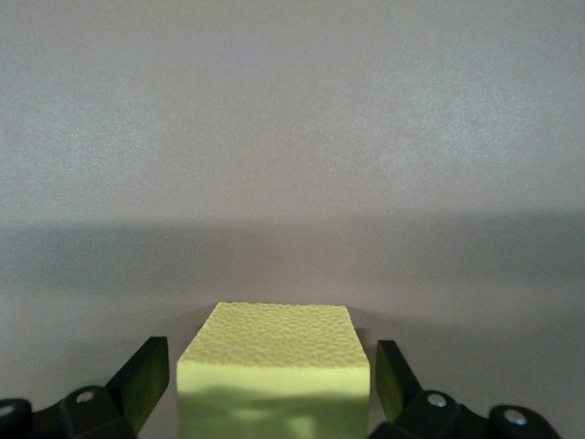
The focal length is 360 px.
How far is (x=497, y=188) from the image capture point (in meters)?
0.156

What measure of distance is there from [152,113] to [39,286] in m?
0.096

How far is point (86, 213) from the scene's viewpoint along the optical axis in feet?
0.525

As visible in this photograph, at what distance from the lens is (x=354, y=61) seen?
0.151 meters

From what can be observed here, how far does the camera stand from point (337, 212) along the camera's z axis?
0.158 m

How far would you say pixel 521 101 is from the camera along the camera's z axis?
0.152 meters

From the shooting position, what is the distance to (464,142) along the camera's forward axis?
15.4 centimetres

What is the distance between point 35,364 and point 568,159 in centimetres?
26.3

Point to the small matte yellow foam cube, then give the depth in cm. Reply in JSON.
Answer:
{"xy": [275, 370], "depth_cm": 10.7}

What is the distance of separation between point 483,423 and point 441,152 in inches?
4.11

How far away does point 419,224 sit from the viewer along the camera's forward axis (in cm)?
15.8

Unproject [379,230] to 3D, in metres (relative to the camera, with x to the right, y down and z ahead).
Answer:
(0.038, 0.003, 0.159)

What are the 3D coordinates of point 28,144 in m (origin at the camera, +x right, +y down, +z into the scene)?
(-0.119, -0.035, 0.157)

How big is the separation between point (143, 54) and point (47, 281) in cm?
11.2

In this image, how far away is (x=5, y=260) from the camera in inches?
6.41
